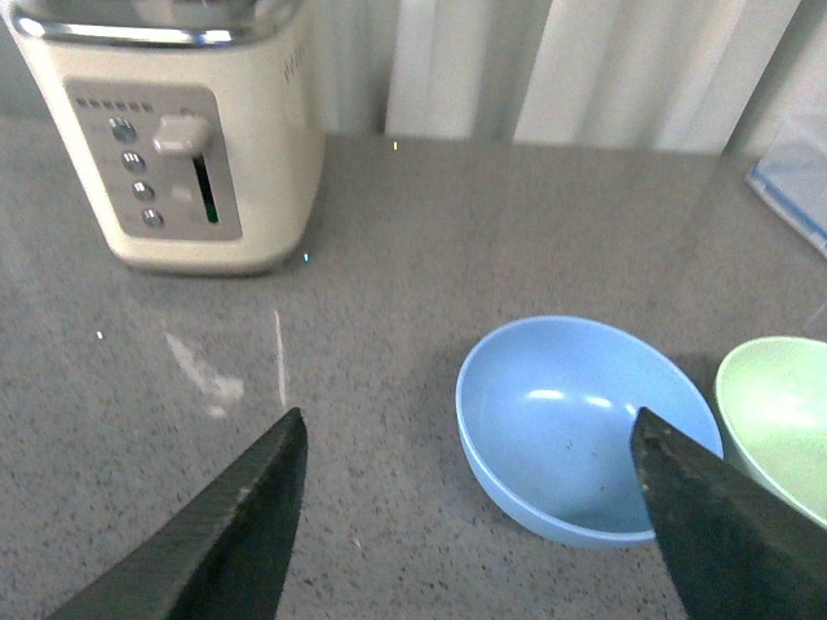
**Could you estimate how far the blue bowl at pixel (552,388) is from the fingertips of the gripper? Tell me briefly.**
Close to 9.4 inches.

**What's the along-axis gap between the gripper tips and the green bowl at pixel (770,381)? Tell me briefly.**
About 7.2 inches along the axis.

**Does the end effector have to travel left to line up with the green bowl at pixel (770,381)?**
nope

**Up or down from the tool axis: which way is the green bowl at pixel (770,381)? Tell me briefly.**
Move the gripper down.

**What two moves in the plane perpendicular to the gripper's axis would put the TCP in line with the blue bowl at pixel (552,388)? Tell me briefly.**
Move 3.1 inches right and 5.2 inches down.

